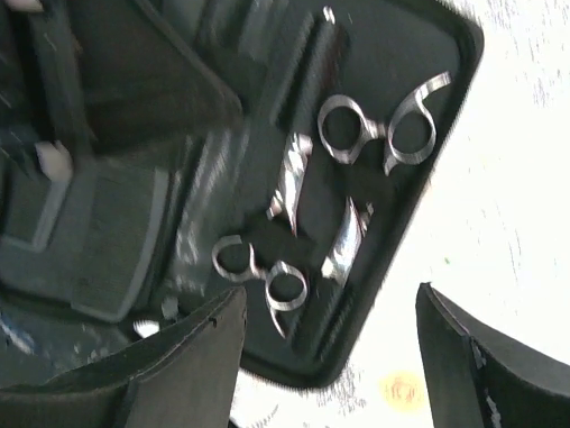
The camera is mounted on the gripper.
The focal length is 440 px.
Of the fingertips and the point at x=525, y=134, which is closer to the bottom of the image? The fingertips are closer to the bottom edge than the point at x=525, y=134.
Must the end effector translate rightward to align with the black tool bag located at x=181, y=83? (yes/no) no
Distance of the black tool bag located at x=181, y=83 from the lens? 176mm or so.
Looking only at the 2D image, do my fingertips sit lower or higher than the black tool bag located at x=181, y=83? The fingertips are lower in the 2D image.
